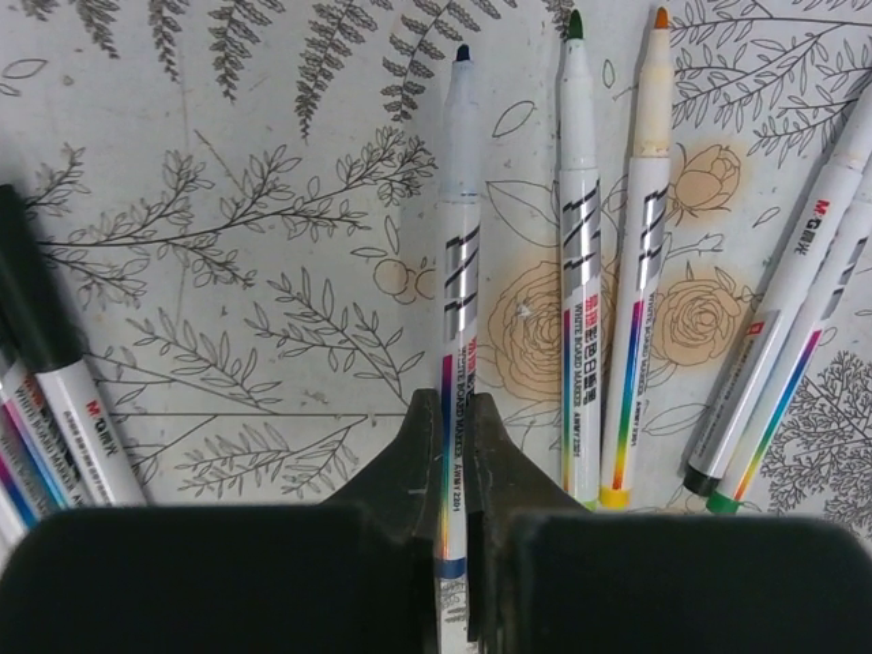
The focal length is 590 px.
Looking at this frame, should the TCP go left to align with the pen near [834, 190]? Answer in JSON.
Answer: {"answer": false}
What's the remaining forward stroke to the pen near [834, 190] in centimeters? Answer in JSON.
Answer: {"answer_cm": 4.7}
